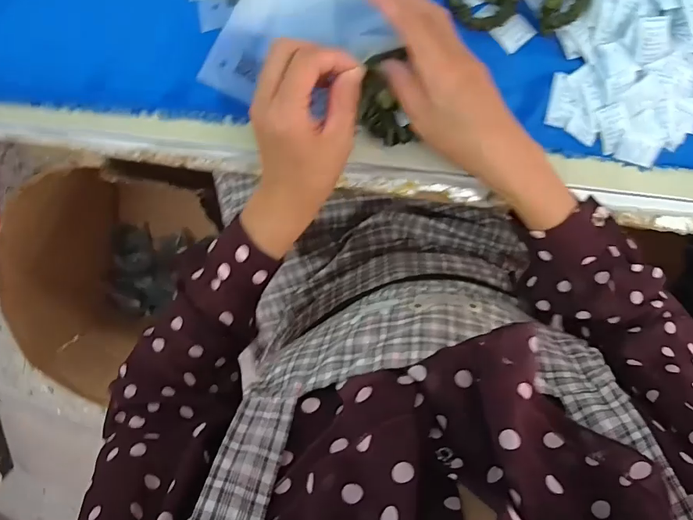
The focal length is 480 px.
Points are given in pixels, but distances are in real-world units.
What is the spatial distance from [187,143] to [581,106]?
0.356 meters

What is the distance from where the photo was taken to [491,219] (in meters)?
0.514

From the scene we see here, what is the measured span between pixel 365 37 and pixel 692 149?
1.166ft

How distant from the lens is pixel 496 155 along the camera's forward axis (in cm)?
31.7

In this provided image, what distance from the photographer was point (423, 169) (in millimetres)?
404

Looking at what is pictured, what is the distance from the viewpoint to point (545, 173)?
327 mm

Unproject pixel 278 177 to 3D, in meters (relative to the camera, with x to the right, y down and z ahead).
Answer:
(-0.050, -0.059, 0.344)

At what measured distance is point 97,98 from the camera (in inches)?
15.39

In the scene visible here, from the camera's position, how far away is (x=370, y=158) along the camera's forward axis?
40.2 centimetres

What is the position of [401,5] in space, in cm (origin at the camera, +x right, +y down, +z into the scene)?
(3.7, -17.7, 30.1)

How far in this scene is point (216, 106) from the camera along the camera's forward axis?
0.396 meters

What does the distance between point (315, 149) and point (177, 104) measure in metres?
0.159

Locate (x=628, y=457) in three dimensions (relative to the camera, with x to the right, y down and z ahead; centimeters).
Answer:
(13.6, 10.6, 19.6)

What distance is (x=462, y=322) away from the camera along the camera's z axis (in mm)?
311

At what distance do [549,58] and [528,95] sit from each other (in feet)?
0.133

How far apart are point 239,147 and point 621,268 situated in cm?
33.4

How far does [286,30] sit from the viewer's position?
0.339 meters
